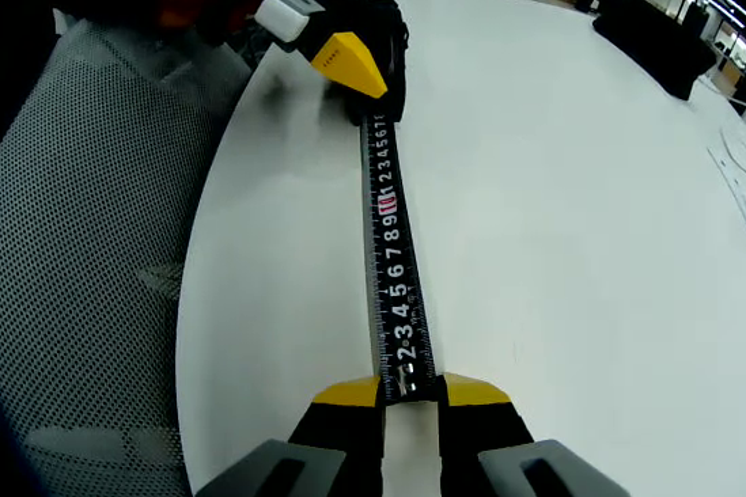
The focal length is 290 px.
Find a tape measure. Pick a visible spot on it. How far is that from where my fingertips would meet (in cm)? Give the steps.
Where the fingertips would meet: at (411, 373), depth ≈ 12.5 cm
Tape measure: at (408, 375), depth ≈ 11.4 cm
Forward = object depth - fingertip depth = 11.4 - 12.5 = -1.1 cm
Right of the fingertips ≈ -0.2 cm
Down from the fingertips ≈ -0.5 cm
Total distance = √(forward² + right² + down²) = √((-1.1)² + (-0.2)² + (-0.5)²) = 1.2 cm
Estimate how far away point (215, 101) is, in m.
0.23
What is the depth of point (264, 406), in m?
0.12
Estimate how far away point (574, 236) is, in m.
0.15
